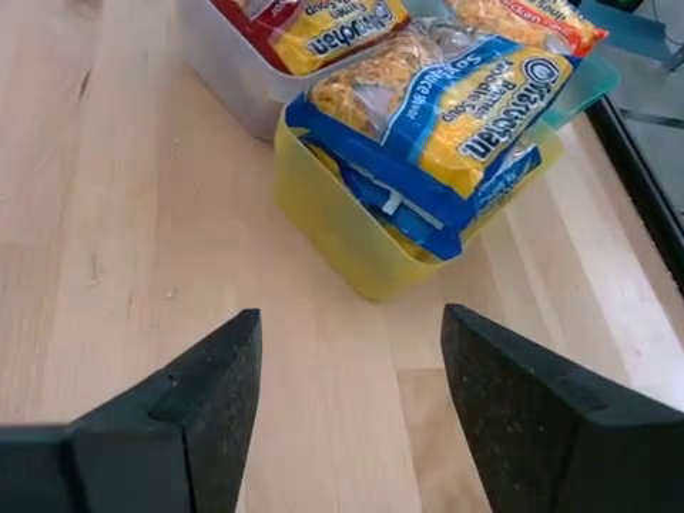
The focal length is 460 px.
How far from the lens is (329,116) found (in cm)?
25.0

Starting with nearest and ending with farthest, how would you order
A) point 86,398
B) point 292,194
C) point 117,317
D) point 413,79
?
point 86,398 < point 117,317 < point 413,79 < point 292,194

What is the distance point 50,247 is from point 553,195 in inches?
15.65

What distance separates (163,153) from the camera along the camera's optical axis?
0.977ft

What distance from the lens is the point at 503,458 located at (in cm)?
8.1

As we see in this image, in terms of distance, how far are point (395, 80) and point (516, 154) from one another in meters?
0.10

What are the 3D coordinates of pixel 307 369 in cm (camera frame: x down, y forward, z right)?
(6.5, 26.4, -2.1)

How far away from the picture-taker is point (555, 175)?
44.3cm

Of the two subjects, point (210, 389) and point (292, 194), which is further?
point (292, 194)

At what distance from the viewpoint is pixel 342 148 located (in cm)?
25.2

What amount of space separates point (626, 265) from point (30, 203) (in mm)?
455

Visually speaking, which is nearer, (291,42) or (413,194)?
(413,194)

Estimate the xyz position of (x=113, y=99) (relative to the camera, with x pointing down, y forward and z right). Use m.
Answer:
(-0.108, 0.304, -0.157)

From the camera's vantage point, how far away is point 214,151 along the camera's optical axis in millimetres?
314

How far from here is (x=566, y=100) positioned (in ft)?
1.26

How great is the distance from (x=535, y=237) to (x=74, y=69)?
14.59 inches

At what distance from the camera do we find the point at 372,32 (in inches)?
13.36

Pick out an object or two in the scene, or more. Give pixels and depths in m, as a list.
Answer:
- blue packet (451, 99): 0.256 m
- yellow container (349, 234): 0.267 m
